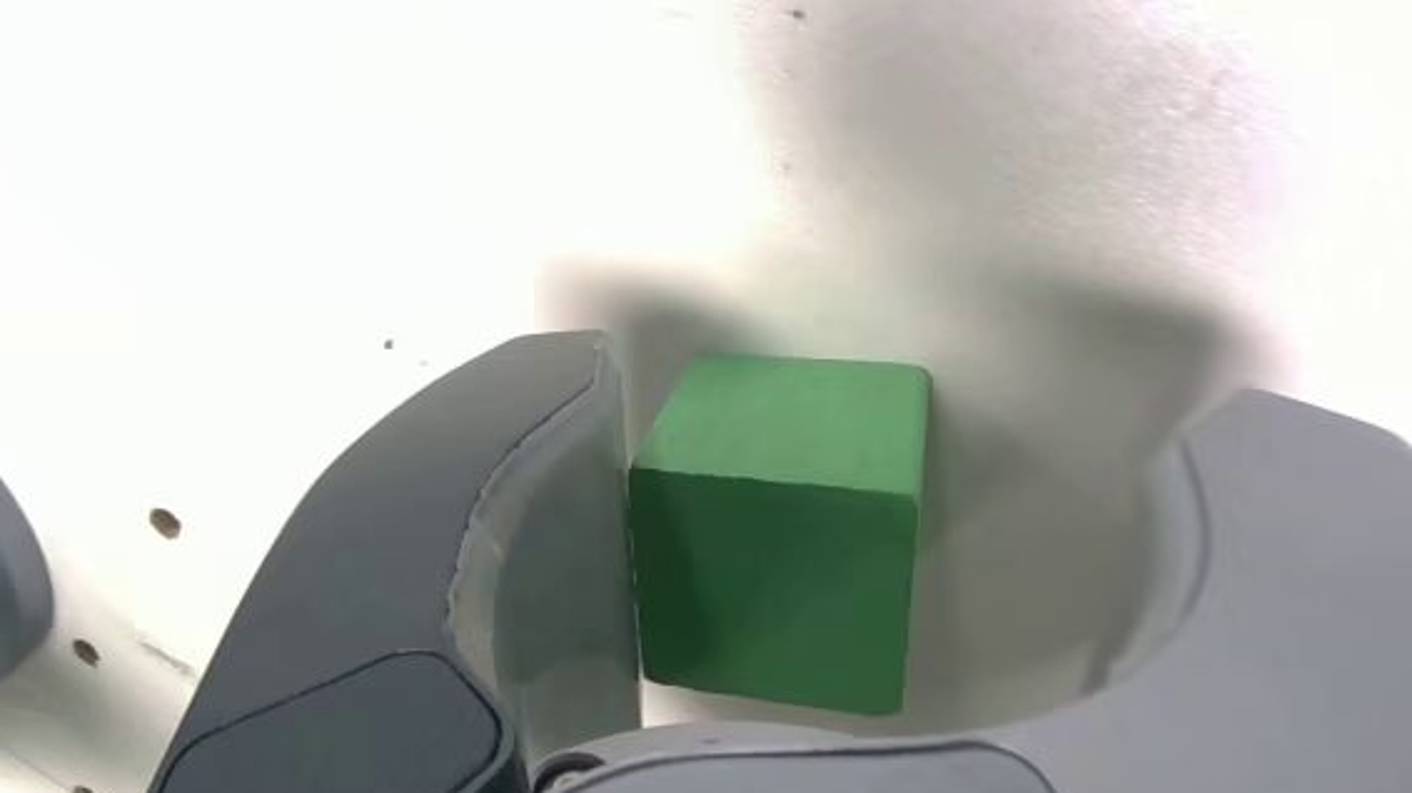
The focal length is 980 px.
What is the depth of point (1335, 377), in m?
0.140
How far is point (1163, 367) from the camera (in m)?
0.147
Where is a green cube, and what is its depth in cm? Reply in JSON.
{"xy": [784, 544], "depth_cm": 13.3}
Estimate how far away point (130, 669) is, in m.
0.268
